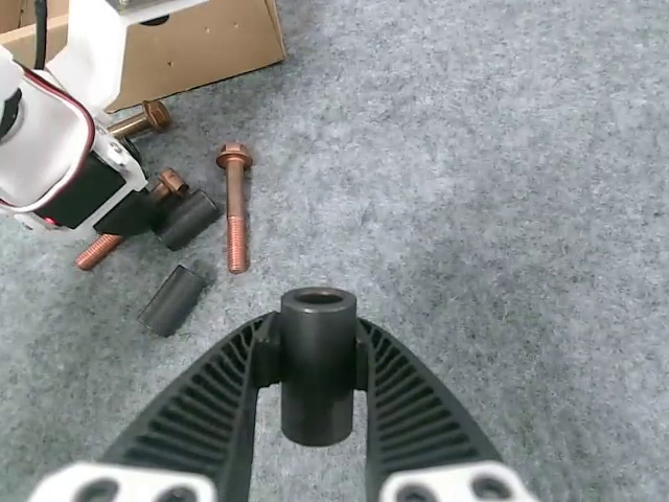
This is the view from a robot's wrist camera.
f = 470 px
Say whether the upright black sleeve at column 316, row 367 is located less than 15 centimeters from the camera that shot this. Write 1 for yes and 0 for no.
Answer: 1
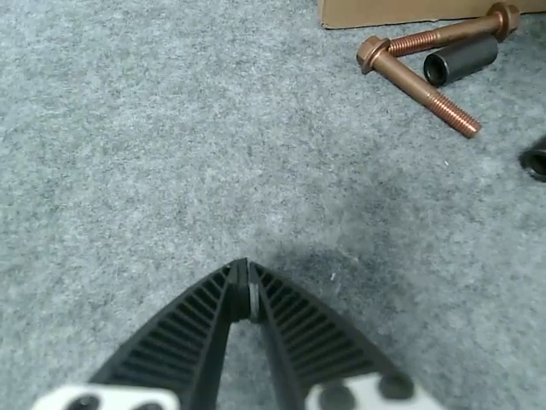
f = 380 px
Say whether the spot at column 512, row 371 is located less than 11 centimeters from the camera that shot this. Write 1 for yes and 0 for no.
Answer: 0
